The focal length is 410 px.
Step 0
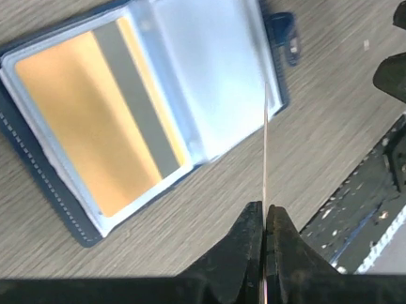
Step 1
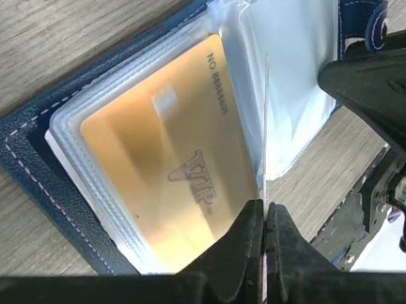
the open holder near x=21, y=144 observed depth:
11.4 centimetres.
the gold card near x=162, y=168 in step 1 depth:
14.0 centimetres.
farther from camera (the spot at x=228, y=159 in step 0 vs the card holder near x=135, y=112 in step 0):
The spot at x=228, y=159 in step 0.
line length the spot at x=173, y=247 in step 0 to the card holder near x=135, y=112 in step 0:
9.6 centimetres.
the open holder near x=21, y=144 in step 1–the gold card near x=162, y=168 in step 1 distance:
4.3 centimetres.
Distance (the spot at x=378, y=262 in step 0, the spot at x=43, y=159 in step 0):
37.4 centimetres.
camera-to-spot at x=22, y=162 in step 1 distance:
11.6 centimetres.
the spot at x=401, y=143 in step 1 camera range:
17.7 centimetres.
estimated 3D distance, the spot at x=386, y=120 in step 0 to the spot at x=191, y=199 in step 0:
21.9 centimetres.
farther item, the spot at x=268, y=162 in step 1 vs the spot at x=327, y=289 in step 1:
The spot at x=268, y=162 in step 1.
